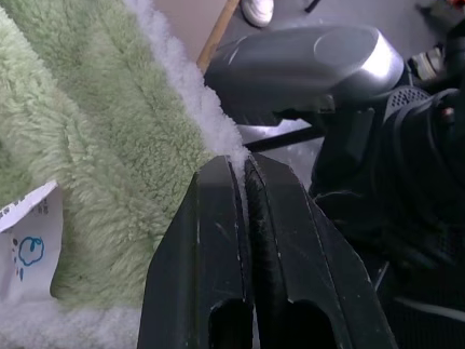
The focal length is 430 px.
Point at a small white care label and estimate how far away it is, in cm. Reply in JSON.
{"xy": [10, 249], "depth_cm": 9.4}
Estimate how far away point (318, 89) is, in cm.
39.2
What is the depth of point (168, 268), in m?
0.066
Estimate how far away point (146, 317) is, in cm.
6.2
